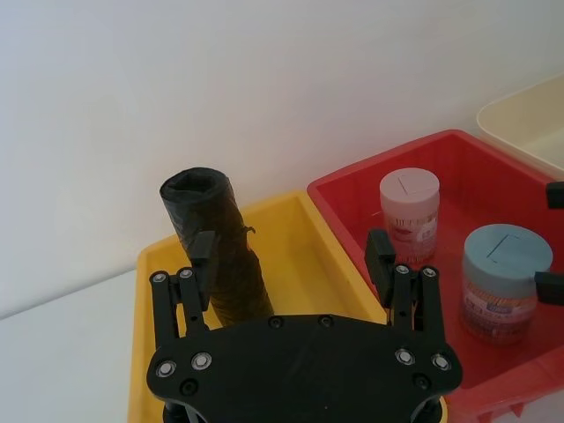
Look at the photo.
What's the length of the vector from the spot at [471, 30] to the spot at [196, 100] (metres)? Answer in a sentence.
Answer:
Measured in 3D, the distance from the spot at [471, 30] to the spot at [196, 100] is 0.329 m.
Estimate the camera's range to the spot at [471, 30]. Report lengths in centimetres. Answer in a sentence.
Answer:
Along the camera's viewing axis, the spot at [471, 30] is 40.1 cm out.
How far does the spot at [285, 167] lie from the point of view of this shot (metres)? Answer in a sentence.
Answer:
The estimated depth of the spot at [285, 167] from the camera is 0.410 m.
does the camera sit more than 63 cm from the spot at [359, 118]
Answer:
No.
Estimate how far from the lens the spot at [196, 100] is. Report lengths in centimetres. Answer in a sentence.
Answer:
The spot at [196, 100] sits 33.9 cm from the camera.
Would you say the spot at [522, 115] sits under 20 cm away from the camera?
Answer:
No.
